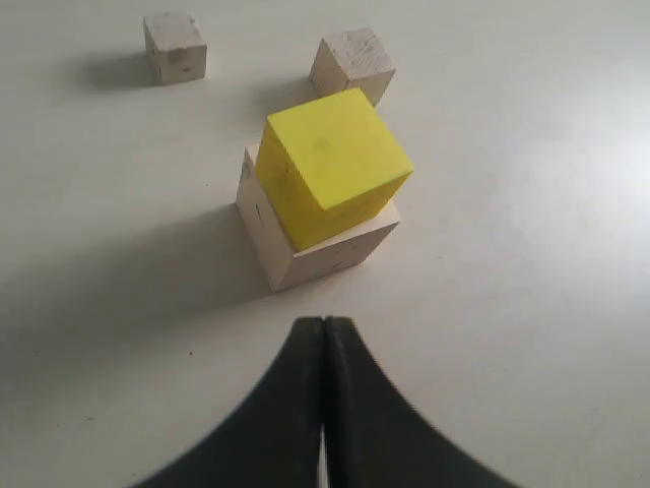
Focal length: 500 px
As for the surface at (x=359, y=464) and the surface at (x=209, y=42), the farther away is the surface at (x=209, y=42).
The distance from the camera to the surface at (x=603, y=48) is 59.4 cm.
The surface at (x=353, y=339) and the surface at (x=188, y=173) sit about 31.8 cm from each other.
